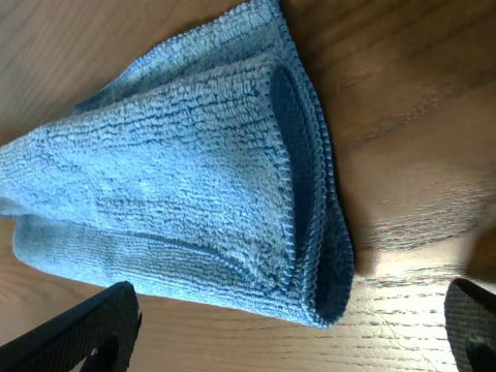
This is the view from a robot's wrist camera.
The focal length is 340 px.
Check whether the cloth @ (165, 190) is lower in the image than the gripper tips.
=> no
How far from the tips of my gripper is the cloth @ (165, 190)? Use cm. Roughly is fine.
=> 8
